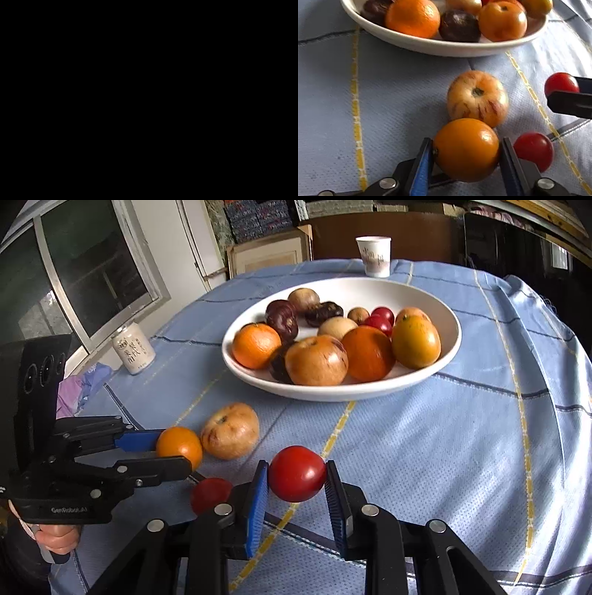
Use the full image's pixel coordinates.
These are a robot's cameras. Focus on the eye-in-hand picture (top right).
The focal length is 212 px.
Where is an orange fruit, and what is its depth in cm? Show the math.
Pixel: (466, 149)
Endpoints: (435, 150), (499, 150)
Apparent span = 499 − 435 = 64 px
Physical span ≈ 3.4 cm
Distance from the camera = focal length × physical span ÷ apparent span = 212 × 3.4 ÷ 64 = 11.3 cm
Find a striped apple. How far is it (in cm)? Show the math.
Pixel: (478, 98)
Endpoints: (447, 91), (508, 104)
Apparent span = √((508 − 447)² + (104 − 91)²) = 62 px
Physical span ≈ 4.4 cm
Distance from the camera = focal length × physical span ÷ apparent span = 212 × 4.4 ÷ 62 = 15.0 cm
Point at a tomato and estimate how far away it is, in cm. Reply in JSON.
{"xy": [561, 82], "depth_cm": 15.6}
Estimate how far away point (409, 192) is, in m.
0.074
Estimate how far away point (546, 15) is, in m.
0.228
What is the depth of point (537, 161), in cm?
12.8
